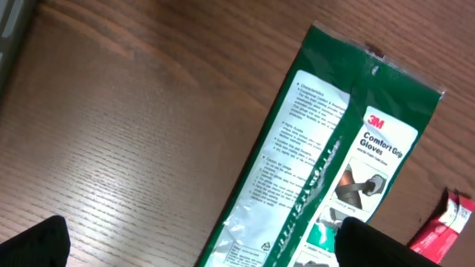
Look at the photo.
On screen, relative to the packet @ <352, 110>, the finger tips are lower.
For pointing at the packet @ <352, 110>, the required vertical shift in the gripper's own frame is down.
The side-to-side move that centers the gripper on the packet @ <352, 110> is 13.0 cm to the right.
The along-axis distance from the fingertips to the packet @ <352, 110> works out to 16.5 cm.
